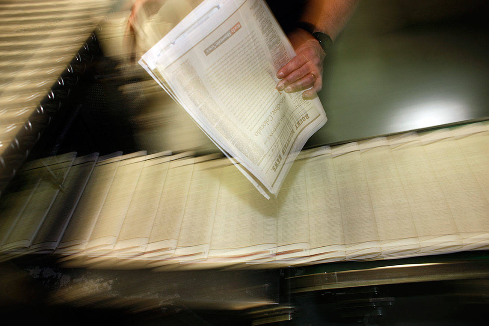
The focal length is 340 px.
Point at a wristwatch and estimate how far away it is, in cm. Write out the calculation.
Location: (317, 35)
Opposite edges: (299, 21), (330, 46)
Size in the image = √((330 - 299)² + (46 - 21)²) = 40 px
Actual size ≈ 6.8 cm
Depth = focal length · actual size / size in the image = 340 · 6.8 / 40 = 57.8 cm
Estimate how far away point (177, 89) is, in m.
0.322
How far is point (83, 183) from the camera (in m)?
0.486
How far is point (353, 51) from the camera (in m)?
0.665
